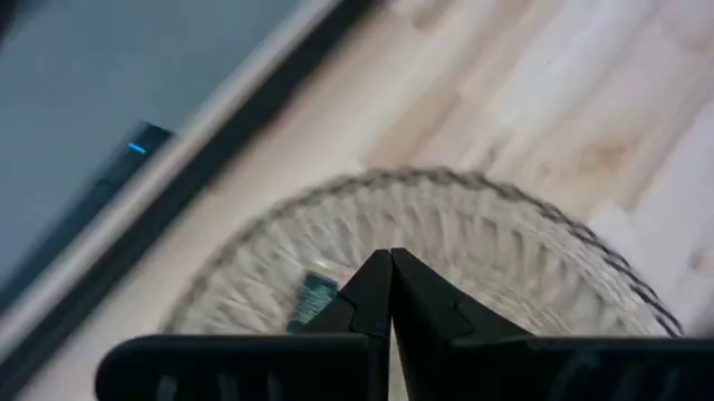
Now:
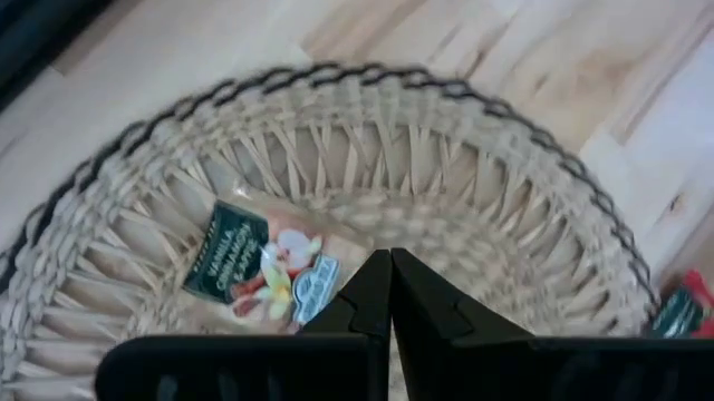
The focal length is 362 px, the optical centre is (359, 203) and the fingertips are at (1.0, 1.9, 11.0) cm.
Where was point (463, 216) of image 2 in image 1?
[490, 278]
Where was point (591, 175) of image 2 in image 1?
[601, 240]
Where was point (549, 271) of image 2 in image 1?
[574, 323]
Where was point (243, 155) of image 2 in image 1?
[321, 237]
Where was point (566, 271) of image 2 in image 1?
[591, 323]
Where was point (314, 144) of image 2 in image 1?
[370, 226]
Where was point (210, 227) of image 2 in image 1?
[301, 289]
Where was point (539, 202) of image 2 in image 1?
[556, 264]
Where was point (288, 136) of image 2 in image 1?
[351, 222]
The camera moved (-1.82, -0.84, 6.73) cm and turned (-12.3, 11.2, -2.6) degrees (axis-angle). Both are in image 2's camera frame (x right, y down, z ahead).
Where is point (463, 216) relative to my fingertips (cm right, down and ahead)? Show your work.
Match in image 1: (490, 278)
Lens distortion: small
Without the rotation = (490, 278) rotated by (12.3, -11.2, 2.6) degrees = (411, 201)
Disparity in x = 411 − 463 = -52 px
Pixels from centre = 411 − 359 = 52 px
Depth = (focal length × move right − pixels from centre × move ahead) ÷ disparity = (362 × (-1.82) − 52 × 6.73) ÷ (-52) = (-658.84 − 349.96) ÷ (-52) = -1008.8 ÷ (-52) = 19.4 cm
Right of the camera = (x − centre x) × depth ÷ focal length = (463 − 359) × 19.4 ÷ 362 = 5.6 cm
Down from the camera = (y − centre y) × depth ÷ focal length = (216 − 203) × 19.4 ÷ 362 = 0.7 cm
Offset = (right, down, depth) − fingertips = (5.6, 0.7, 19.4) − (1.0, 1.9, 11.0) = (4.6, -1.2, 8.4) cm
Is that point where the fingertips would close? no
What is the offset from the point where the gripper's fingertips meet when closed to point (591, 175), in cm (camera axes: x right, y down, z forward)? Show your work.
Match in image 1: (601, 240)
Lens distortion: small
Without the rotation = (601, 240) rotated by (12.3, -11.2, 2.6) degrees = (509, 170)
Disparity in x = 509 − 591 = -82 px
Pixels from centre = 509 − 359 = 150 px
Depth = (focal length × move right − pixels from centre × move ahead) ÷ disparity = (362 × (-1.82) − 150 × 6.73) ÷ (-82) = (-658.84 − 1009.5) ÷ (-82) = -1668.34 ÷ (-82) = 20.3 cm
Right of the camera = (x − centre x) × depth ÷ focal length = (591 − 359) × 20.3 ÷ 362 = 13.0 cm
Down from the camera = (y − centre y) × depth ÷ focal length = (175 − 203) × 20.3 ÷ 362 = -1.6 cm
Offset = (right, down, depth) − fingertips = (13.0, -1.6, 20.3) − (1.0, 1.9, 11.0) = (12.0, -3.5, 9.3) cm
Is that point where the fingertips would close? no
